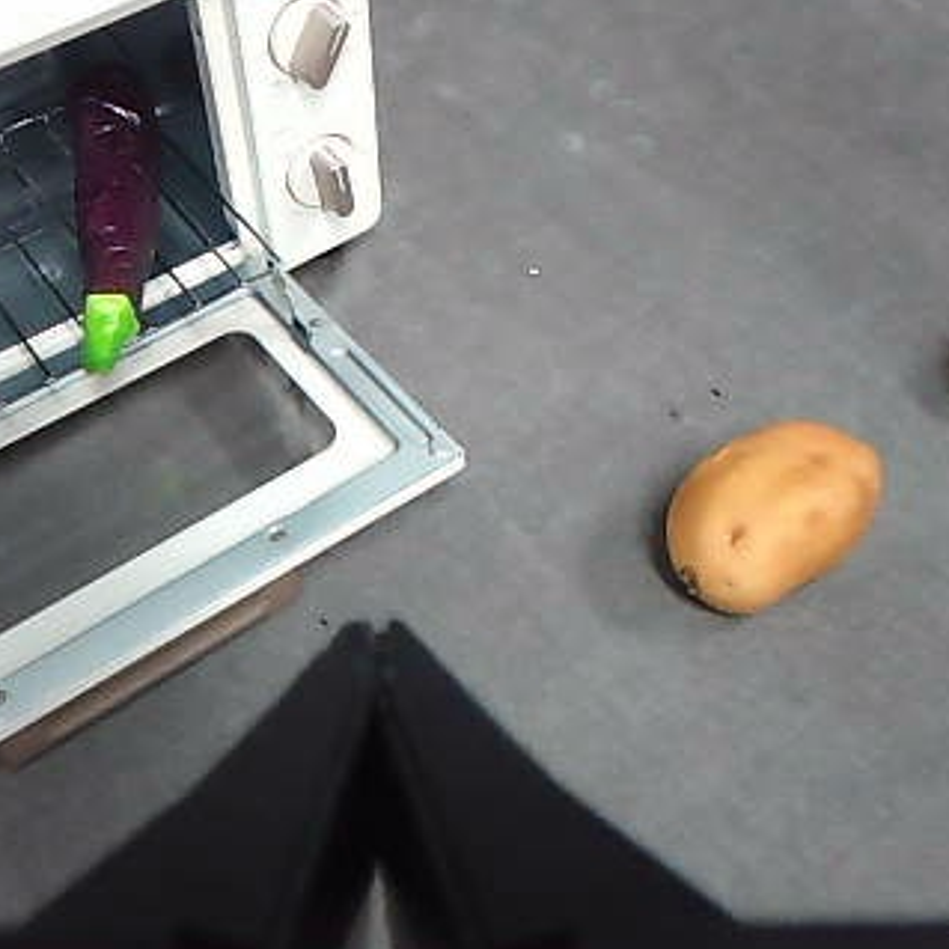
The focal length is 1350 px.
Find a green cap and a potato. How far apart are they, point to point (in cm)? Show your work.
Green cap: at (108, 316), depth: about 53.8 cm
Potato: at (777, 504), depth: about 51.9 cm
Gap across the image: about 27.1 cm
Depth gap = 53.8 - 51.9 = 1.9 cm
Distance = sqrt(gap across the image^2 + depth gap^2) = sqrt(27.1^2 + 1.9^2) = 27.2 cm
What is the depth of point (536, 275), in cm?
68.3
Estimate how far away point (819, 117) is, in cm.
74.8
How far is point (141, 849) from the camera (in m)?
0.088
